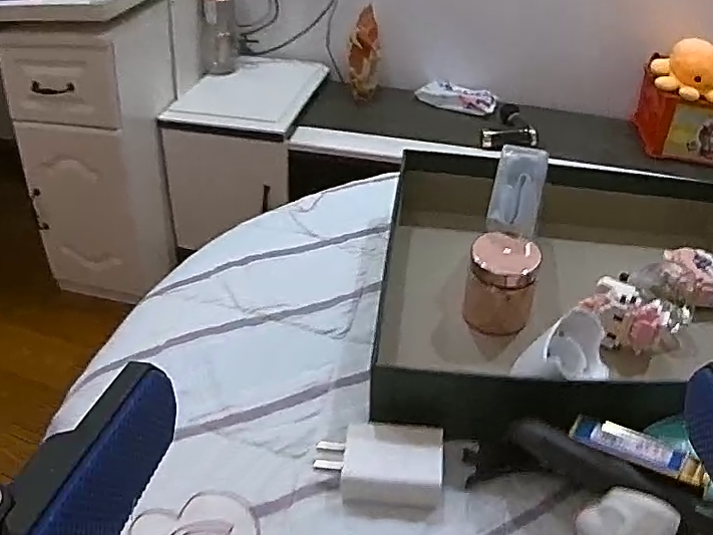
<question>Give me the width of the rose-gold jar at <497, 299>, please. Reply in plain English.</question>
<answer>Around 4 cm, I'd say.</answer>
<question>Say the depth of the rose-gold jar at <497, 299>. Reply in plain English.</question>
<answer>I'd estimate 38 cm.</answer>
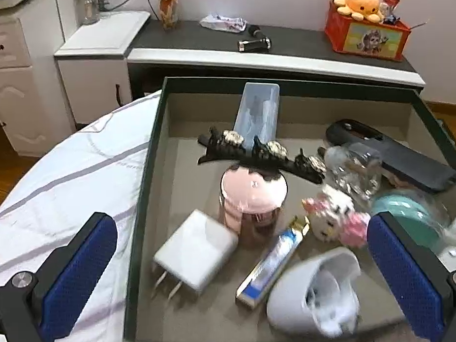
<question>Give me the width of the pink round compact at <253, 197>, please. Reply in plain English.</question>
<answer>Around 4 cm, I'd say.</answer>
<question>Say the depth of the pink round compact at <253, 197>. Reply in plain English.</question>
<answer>I'd estimate 19 cm.</answer>
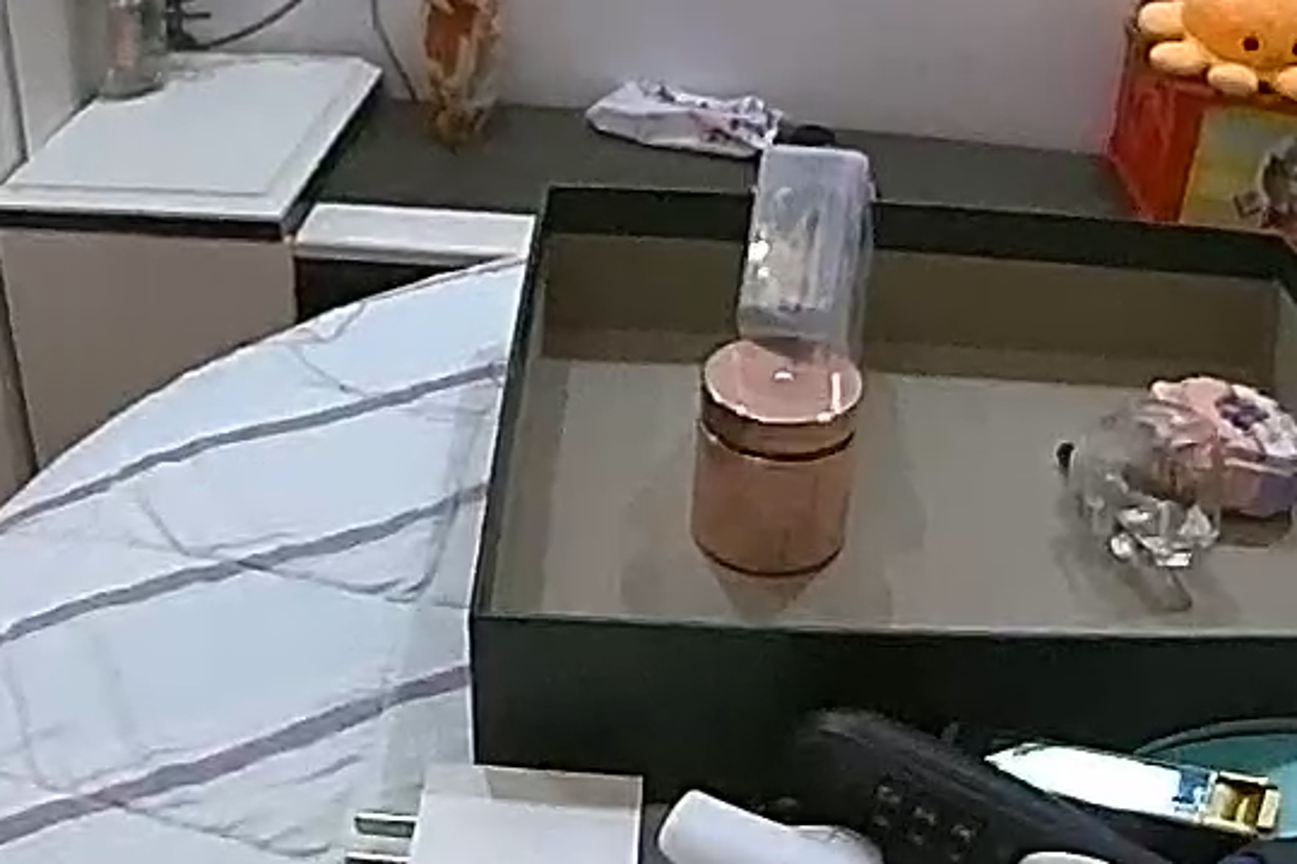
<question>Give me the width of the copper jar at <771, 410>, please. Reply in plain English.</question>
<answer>Around 4 cm, I'd say.</answer>
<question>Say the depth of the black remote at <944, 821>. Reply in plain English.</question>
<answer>I'd estimate 29 cm.</answer>
